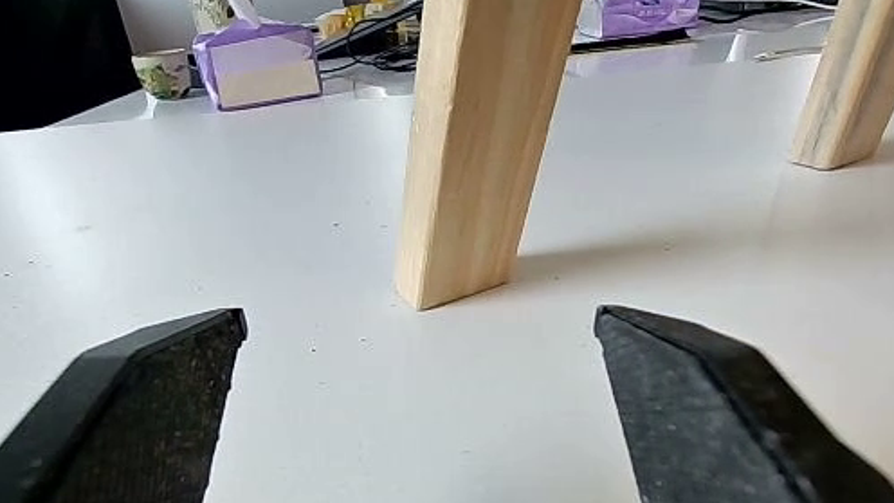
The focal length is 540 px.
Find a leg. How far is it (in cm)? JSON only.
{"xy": [498, 17], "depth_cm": 13.6}
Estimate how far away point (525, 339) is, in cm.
16.5
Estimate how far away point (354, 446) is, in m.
0.135
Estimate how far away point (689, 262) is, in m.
0.200
